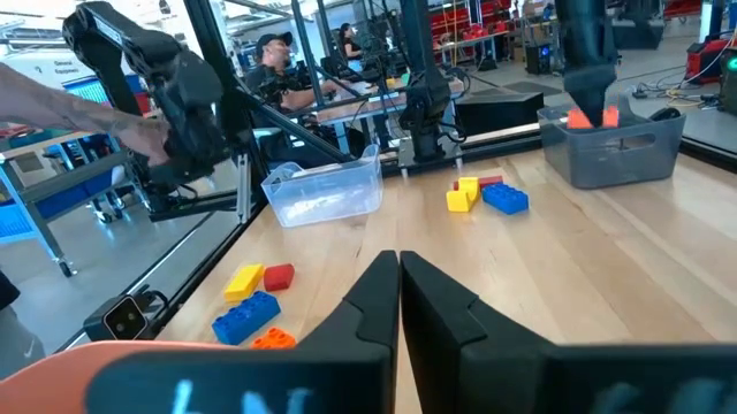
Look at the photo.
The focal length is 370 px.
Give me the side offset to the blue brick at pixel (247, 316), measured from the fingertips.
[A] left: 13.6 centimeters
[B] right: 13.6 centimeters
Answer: [A] left: 13.6 centimeters
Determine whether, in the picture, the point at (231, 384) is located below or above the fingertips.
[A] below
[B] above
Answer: [A] below
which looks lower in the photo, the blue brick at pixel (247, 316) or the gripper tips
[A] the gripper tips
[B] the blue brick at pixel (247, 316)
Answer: [B] the blue brick at pixel (247, 316)
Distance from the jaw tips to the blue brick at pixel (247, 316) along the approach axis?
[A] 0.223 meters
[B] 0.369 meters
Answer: [A] 0.223 meters
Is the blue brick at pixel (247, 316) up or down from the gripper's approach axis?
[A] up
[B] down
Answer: [B] down
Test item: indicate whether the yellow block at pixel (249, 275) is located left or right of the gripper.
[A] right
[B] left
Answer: [B] left
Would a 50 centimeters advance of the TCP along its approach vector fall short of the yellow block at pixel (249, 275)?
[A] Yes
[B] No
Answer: [B] No
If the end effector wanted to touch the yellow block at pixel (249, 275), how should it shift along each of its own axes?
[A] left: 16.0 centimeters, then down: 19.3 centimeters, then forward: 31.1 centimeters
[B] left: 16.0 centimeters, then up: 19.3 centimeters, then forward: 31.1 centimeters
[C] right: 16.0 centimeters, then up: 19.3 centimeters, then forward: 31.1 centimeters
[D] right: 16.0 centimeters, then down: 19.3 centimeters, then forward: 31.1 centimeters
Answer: [A] left: 16.0 centimeters, then down: 19.3 centimeters, then forward: 31.1 centimeters
